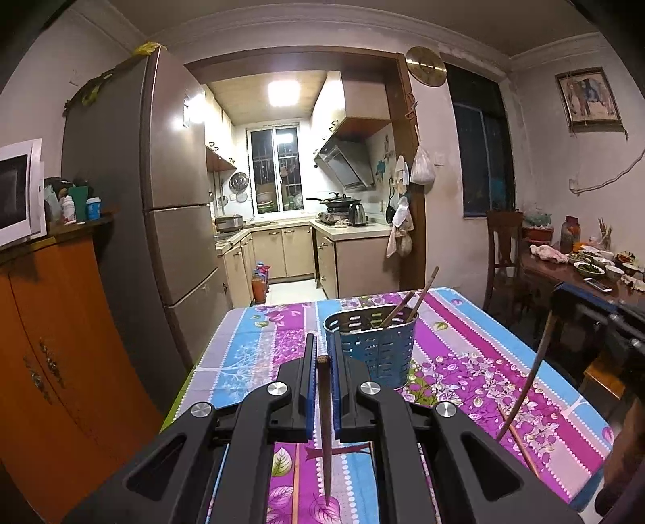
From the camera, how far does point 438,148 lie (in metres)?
1.414

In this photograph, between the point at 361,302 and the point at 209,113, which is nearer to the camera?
the point at 361,302

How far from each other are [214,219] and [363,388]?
329.6cm

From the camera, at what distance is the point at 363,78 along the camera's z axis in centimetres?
145.0

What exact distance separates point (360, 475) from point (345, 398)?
28.4 centimetres

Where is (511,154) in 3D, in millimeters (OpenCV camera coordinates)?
(1804, -1137, 1632)

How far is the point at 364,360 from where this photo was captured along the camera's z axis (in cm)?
36.8

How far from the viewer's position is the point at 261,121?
3.065 meters

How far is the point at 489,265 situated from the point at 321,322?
68.65 inches

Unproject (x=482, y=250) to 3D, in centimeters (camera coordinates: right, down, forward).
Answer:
(130.4, -19.3, 170.3)

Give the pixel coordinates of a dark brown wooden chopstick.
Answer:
[326,435]

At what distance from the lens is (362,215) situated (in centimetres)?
215.5

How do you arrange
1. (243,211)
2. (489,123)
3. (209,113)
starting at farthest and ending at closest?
(243,211), (209,113), (489,123)

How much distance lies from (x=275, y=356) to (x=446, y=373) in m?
0.371

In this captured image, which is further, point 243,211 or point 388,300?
point 243,211

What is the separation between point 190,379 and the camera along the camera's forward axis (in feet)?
1.482

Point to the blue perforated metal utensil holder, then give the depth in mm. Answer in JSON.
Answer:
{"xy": [372, 347], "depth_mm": 363}

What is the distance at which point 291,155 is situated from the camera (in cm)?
339.3

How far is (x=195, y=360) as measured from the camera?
88.4cm
